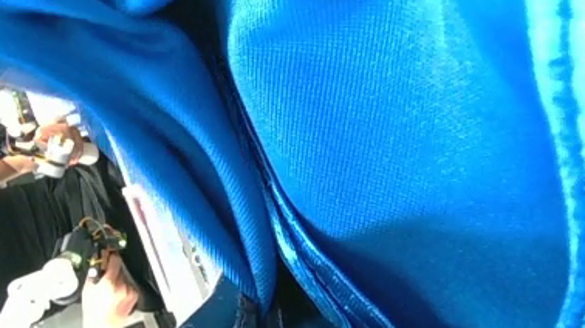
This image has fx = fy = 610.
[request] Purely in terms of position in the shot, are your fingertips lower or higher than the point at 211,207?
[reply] lower
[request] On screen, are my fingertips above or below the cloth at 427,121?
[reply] below
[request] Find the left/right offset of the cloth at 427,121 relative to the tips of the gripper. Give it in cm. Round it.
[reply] right: 2 cm
